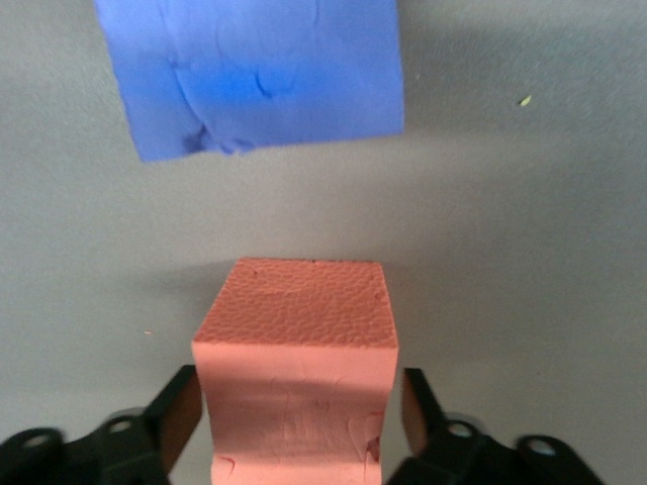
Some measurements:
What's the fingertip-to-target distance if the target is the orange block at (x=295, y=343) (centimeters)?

Roughly 6.3 centimeters.

